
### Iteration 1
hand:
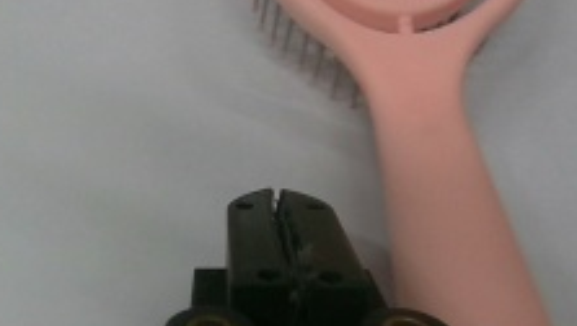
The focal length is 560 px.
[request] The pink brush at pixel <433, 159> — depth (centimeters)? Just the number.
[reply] 12.1
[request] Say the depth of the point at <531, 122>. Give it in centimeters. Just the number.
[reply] 15.5
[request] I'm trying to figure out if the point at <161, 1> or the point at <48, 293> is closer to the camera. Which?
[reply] point at <48, 293>
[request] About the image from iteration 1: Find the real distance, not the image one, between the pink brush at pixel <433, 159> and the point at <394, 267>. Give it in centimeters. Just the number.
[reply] 2.4

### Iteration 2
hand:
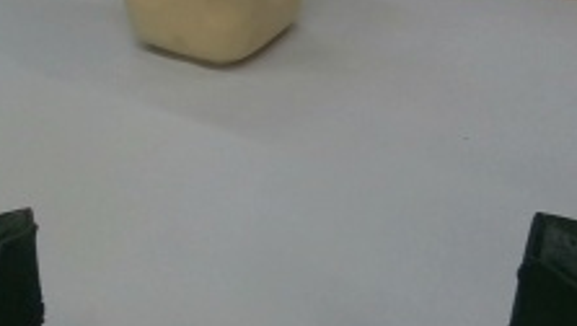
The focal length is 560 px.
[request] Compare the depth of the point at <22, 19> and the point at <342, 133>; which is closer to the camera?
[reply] point at <342, 133>
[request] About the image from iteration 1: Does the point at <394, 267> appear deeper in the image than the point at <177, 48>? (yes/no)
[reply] No
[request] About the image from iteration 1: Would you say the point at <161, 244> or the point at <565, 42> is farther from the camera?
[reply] point at <565, 42>
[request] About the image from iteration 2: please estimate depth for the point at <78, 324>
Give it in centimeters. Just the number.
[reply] 17.3
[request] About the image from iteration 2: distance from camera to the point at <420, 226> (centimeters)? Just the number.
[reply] 21.5
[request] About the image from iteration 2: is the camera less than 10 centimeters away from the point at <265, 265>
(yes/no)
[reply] No
